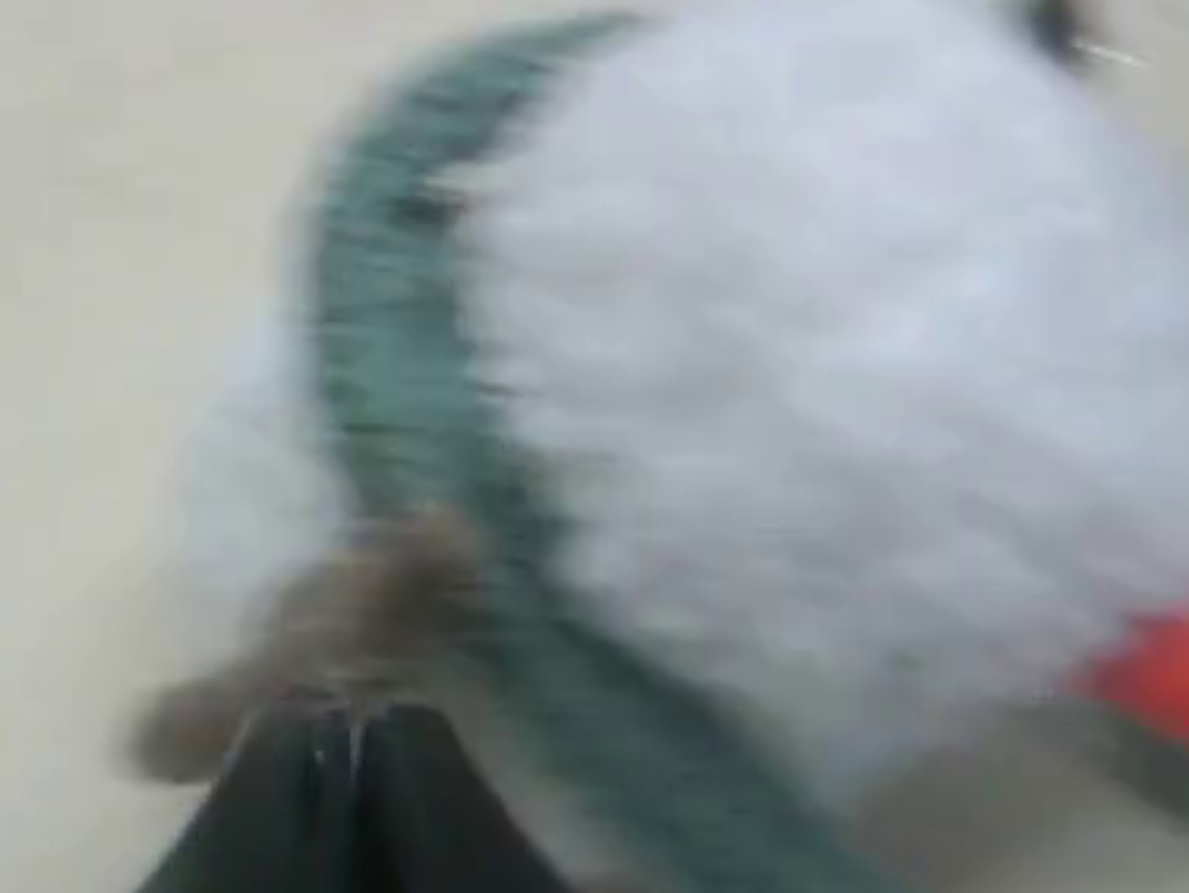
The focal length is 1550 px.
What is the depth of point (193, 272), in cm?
43.0
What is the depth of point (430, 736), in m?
0.111
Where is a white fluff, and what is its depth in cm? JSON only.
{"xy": [875, 361], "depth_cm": 19.8}
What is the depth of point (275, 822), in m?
0.095
